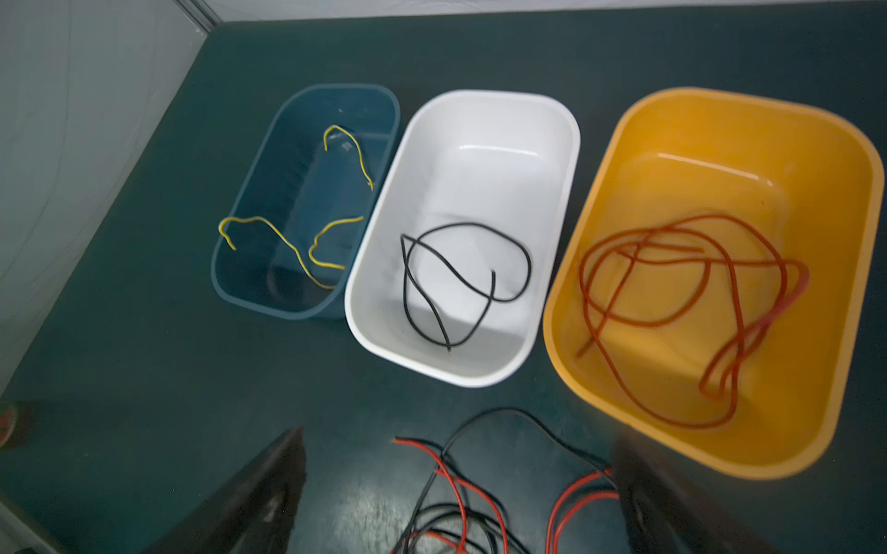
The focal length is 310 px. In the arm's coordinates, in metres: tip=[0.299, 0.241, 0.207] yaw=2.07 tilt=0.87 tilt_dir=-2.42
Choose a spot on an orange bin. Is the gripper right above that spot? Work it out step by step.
Orange bin: at (816, 158)
Spot straight below the gripper: (512, 412)
Error right in the image ~ 0.242 m
Error up in the image ~ 0.168 m
Image right, in the arm's axes = (cos(yaw), sin(yaw)) = (cos(2.07), sin(2.07)) = (-0.479, 0.878)
Image up, in the arm's axes = (-sin(yaw), cos(yaw)) = (-0.878, -0.479)
Move = error right * image right + error up * image up = 0.242 * (-0.479, 0.878) + 0.168 * (-0.878, -0.479) = (-0.263, 0.132) m
New position = tip + move = (0.299, 0.241) + (-0.263, 0.132) = (0.036, 0.373) m
Distance to move = sqrt((-0.263)**2 + 0.132**2) = 0.294 m
Lined up (within 0.02 m)? 0.294 >= 0.02, so no
